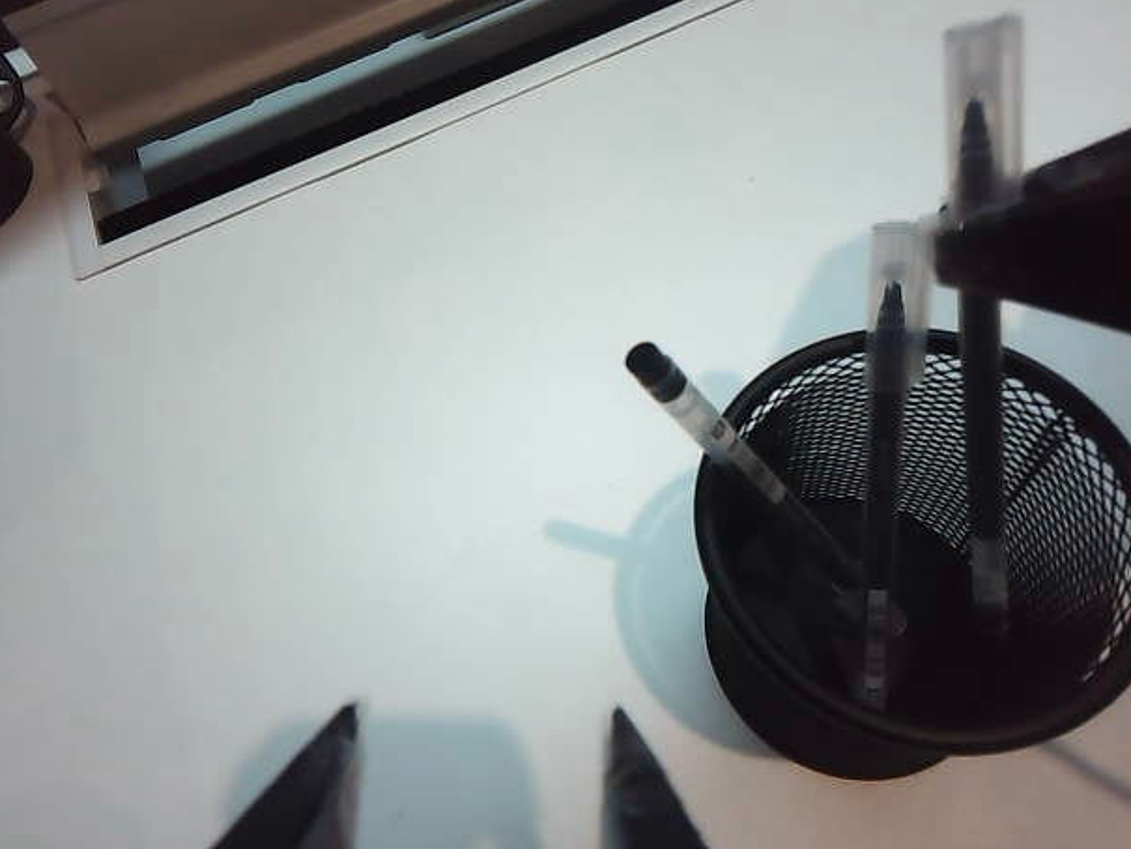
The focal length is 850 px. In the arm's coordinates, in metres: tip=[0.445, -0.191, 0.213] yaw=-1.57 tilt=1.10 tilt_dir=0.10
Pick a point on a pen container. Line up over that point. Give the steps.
Pen container: at (973, 690)
Spot straight below the gripper: below the picture
Offset right in the picture: about 0.093 m
Offset up in the picture: about 0.046 m
Picture right, in the arm's axes = (cos(yaw), sin(yaw)) = (cos(-1.57), sin(-1.57)) = (0.001, -1.000)
Picture up, in the arm's axes = (-sin(yaw), cos(yaw)) = (1.000, 0.001)
Move = offset right * picture right + offset up * picture up = 0.093 * (0.001, -1.000) + 0.046 * (1.000, 0.001) = (0.046, -0.093) m
Goal = tip + move = (0.445, -0.191) + (0.046, -0.093) = (0.491, -0.284) m
Length of the move = sqrt(0.046^2 + (-0.093)^2) = 0.104 m
Lined up to begin with (within 0.02 m)? 0.104 >= 0.02, so no
